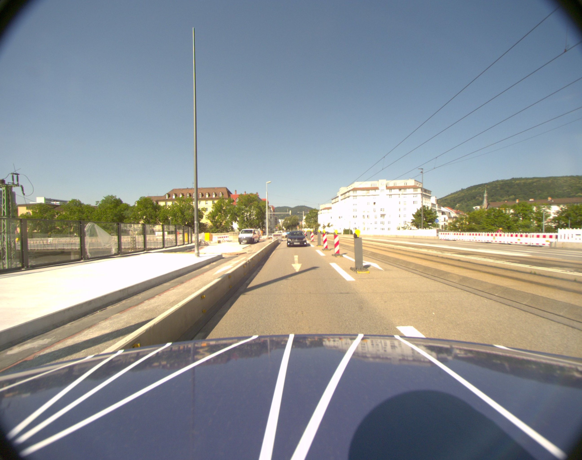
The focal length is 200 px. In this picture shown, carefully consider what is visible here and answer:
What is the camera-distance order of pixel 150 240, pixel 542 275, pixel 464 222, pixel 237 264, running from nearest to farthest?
1. pixel 542 275
2. pixel 237 264
3. pixel 150 240
4. pixel 464 222

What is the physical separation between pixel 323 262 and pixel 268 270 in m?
3.07

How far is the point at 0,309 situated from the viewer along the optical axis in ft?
13.7

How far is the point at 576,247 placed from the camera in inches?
551

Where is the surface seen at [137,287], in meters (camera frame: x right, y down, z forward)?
(-4.37, 1.57, 5.78)

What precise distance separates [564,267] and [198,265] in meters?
14.2

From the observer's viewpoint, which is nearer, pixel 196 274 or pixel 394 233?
pixel 196 274

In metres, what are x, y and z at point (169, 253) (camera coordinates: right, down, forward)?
(-8.87, 1.55, 14.78)

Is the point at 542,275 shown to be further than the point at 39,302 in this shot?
Yes

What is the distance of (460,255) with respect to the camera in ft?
33.8

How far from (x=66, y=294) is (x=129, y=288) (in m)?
1.25

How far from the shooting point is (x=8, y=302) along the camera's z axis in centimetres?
455

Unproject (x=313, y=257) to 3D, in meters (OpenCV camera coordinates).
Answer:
(1.24, 1.47, 11.89)

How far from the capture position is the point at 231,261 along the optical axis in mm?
11708

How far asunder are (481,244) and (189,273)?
26.1m

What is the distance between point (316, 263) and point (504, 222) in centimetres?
8113

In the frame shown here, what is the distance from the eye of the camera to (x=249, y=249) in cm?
1858

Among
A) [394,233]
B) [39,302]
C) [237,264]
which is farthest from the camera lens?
[394,233]

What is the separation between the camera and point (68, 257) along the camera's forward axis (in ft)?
198

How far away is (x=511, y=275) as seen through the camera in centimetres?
599

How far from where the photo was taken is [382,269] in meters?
8.02

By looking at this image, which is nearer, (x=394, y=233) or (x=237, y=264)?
(x=237, y=264)

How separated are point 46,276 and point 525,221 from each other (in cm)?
9613
